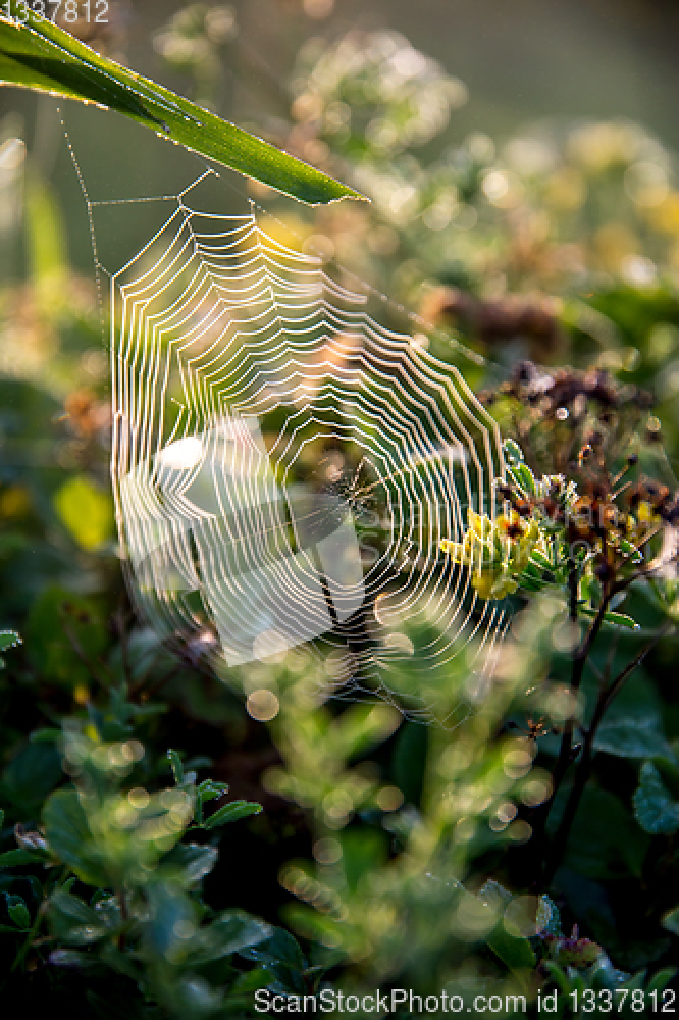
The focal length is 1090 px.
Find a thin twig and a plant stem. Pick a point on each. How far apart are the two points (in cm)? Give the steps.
Thin twig: pixel (590, 753), depth ≈ 37.3 cm
Plant stem: pixel (567, 729), depth ≈ 35.8 cm
Difference in the image plane ≈ 1.6 cm
Depth difference = 37.3 − 35.8 = 1.5 cm
Total distance = √(difference in the image plane² + depth difference²) = √(1.6² + 1.5²) = 2.2 cm
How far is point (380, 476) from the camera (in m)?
0.489
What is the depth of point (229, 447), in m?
0.515
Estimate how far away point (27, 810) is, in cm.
39.5
